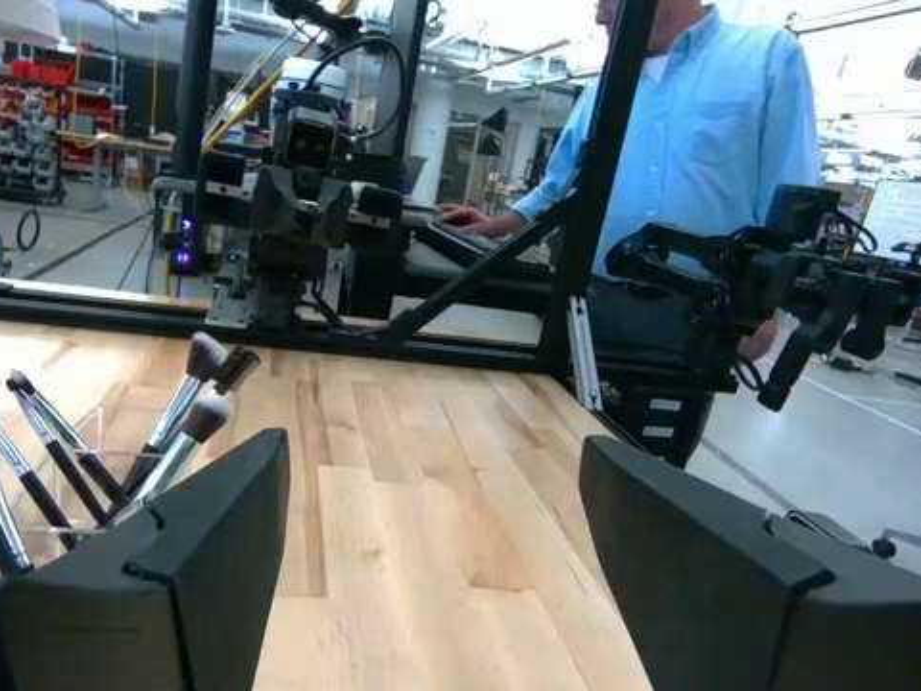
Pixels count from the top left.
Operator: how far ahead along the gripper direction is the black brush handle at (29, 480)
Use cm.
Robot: 14
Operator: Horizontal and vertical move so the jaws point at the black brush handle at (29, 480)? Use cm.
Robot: left by 17 / down by 9
